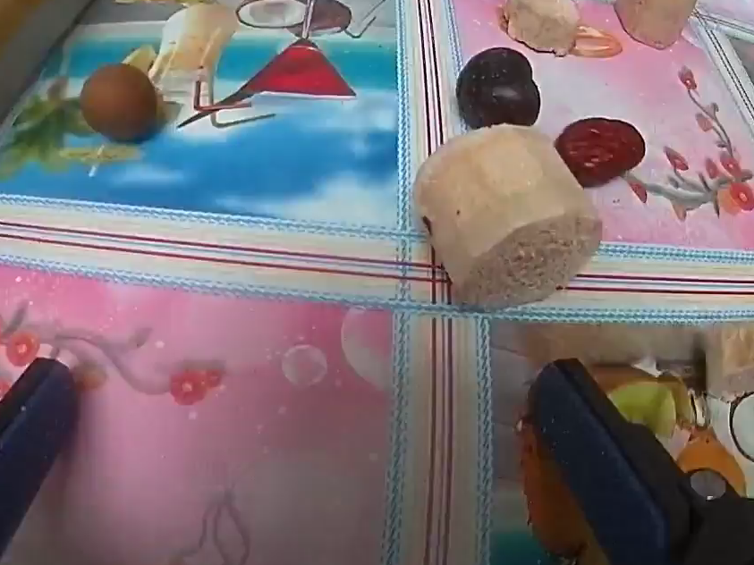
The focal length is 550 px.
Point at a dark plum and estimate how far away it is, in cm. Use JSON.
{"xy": [498, 89], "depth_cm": 14.3}
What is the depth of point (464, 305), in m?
0.12
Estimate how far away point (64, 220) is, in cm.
13.8
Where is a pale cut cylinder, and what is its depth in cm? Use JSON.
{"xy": [505, 215], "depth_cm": 10.3}
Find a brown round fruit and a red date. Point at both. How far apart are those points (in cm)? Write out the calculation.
Brown round fruit: pixel (121, 98), depth: about 14.4 cm
Red date: pixel (601, 147), depth: about 13.6 cm
Gap across the image: about 13.4 cm
Depth gap = 14.4 - 13.6 = 0.8 cm
Straight-line distance = sqrt(gap across the image^2 + depth gap^2) = sqrt(13.4^2 + 0.8^2) = 13.4 cm
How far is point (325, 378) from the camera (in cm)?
11.4
